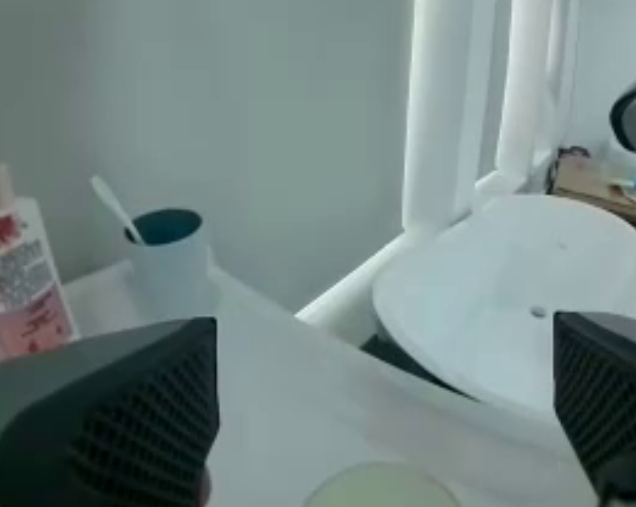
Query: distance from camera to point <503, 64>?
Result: 4.8 ft.
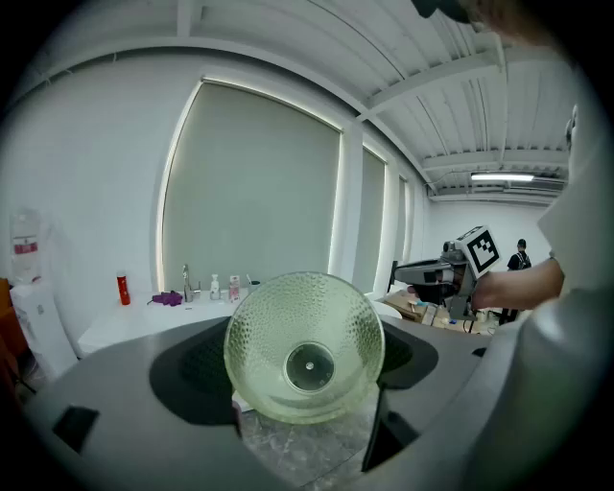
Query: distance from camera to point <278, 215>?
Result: 4.0 ft.
